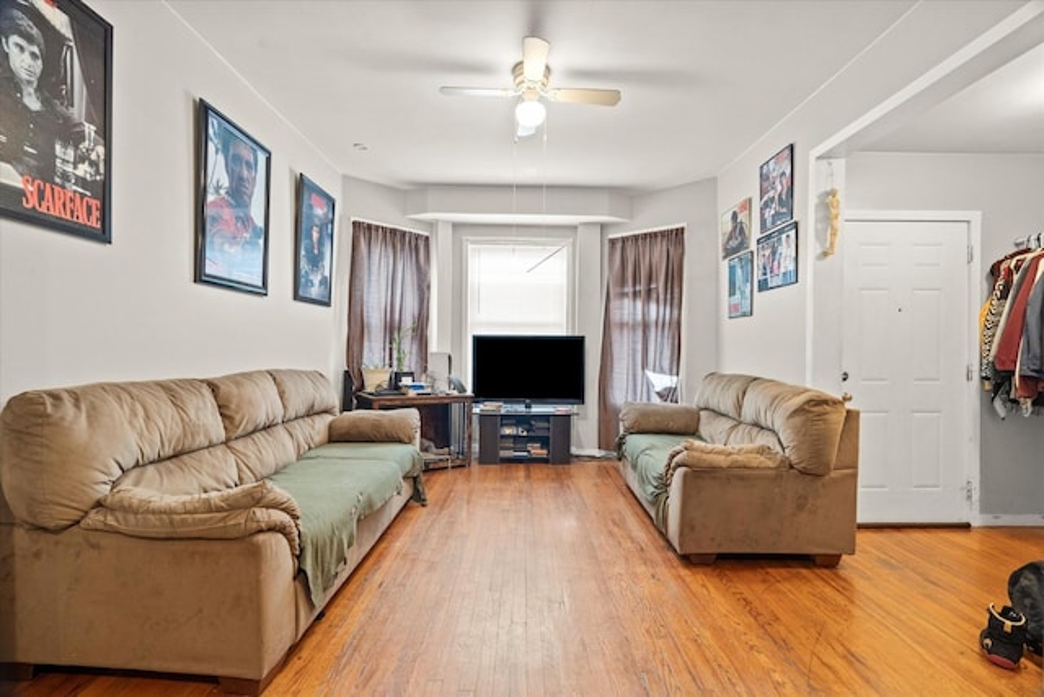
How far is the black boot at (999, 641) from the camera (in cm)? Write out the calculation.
Opposite edges: (1005, 605), (1005, 669)
Actual size ≈ 24.3 cm
Apparent size = 669 − 605 = 64 px
Focal length ≈ 560 px
Distance from the camera = focal length × actual size ÷ apparent size = 560 × 24.3 ÷ 64 = 212.6 cm
